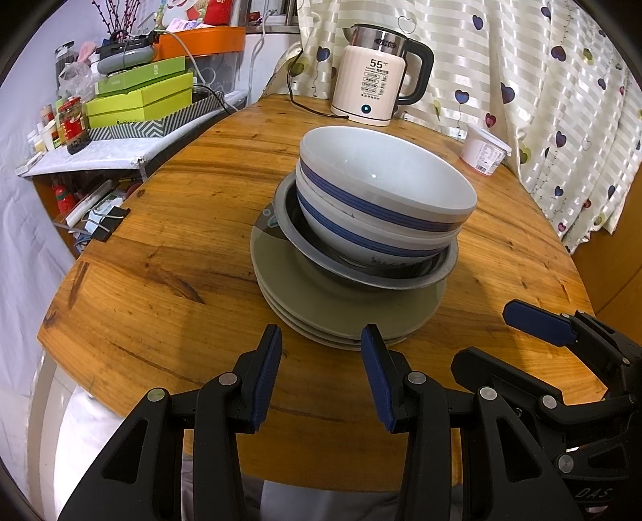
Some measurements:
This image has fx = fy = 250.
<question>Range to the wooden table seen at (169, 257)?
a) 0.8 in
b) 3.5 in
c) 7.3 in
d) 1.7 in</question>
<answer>c</answer>
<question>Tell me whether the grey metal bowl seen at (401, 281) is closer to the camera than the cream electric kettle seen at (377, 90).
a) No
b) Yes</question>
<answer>b</answer>
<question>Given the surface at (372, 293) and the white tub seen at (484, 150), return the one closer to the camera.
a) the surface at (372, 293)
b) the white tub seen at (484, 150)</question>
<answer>a</answer>
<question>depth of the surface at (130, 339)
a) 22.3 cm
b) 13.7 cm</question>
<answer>b</answer>
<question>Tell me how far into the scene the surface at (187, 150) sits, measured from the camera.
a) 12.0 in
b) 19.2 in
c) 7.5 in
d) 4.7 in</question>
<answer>a</answer>
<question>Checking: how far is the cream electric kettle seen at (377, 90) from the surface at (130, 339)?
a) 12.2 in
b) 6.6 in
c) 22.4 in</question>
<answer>c</answer>
